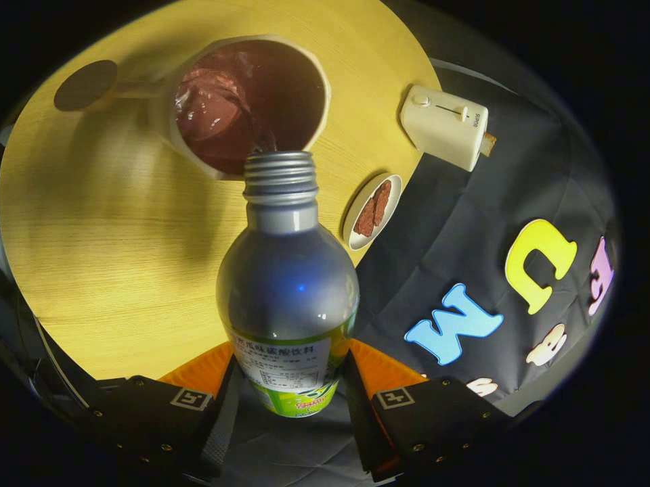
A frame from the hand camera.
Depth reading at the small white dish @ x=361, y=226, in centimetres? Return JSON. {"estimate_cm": 47}
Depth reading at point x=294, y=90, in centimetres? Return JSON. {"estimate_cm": 10}
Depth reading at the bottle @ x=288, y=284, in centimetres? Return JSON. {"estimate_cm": 7}
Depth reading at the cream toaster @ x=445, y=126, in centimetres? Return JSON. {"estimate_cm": 29}
